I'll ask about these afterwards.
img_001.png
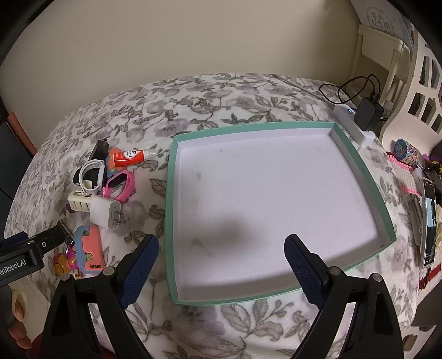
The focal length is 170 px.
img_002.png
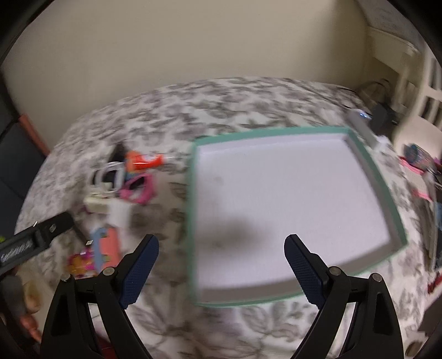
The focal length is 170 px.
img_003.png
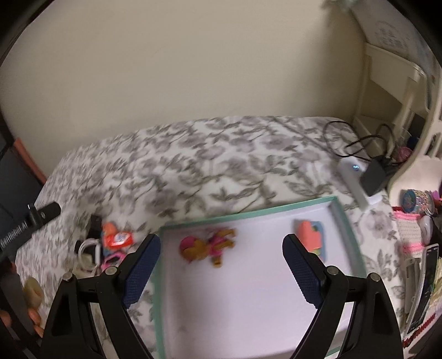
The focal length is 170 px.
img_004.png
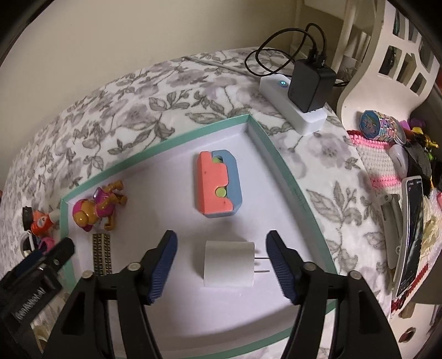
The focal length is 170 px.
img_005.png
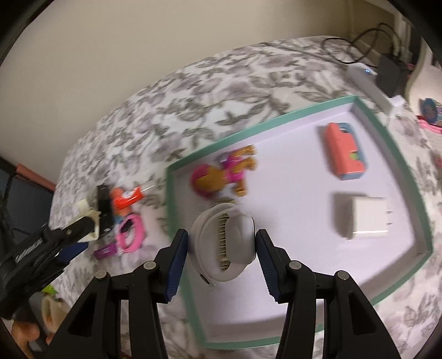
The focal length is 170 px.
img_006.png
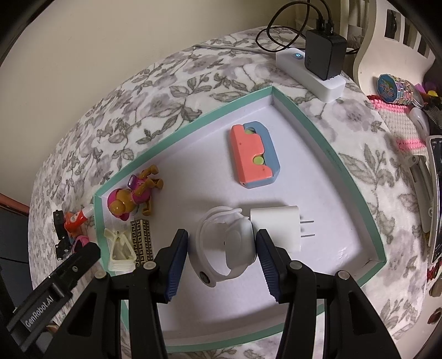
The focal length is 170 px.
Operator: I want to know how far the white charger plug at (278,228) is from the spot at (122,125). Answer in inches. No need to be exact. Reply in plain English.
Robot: I'd say 13 in.
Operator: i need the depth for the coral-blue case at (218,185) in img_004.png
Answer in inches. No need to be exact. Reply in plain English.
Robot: About 6 in.
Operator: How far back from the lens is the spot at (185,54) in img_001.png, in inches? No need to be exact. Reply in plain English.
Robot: Close to 16 in.
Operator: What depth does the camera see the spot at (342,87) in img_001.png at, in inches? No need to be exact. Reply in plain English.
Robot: It's 16 in away.
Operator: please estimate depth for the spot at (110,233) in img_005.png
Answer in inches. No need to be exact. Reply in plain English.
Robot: Its depth is about 11 in.
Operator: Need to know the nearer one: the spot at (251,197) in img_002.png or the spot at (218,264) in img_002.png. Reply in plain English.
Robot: Should be the spot at (218,264) in img_002.png.
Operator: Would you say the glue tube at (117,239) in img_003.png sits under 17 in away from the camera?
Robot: Yes.
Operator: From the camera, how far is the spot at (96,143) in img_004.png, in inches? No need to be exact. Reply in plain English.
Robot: I'd say 9 in.
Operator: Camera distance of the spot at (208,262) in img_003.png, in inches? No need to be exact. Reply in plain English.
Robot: Maybe 9 in.
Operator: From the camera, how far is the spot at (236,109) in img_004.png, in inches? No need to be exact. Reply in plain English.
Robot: About 9 in from the camera.
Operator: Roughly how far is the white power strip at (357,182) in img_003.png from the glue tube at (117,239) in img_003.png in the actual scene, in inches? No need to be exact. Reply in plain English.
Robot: Around 17 in.
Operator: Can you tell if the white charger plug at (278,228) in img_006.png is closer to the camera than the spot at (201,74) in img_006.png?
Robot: Yes.
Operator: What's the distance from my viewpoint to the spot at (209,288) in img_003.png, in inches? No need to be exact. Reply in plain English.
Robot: It's 8 in away.
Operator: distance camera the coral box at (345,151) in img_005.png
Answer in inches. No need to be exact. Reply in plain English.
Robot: Looks like 6 in.
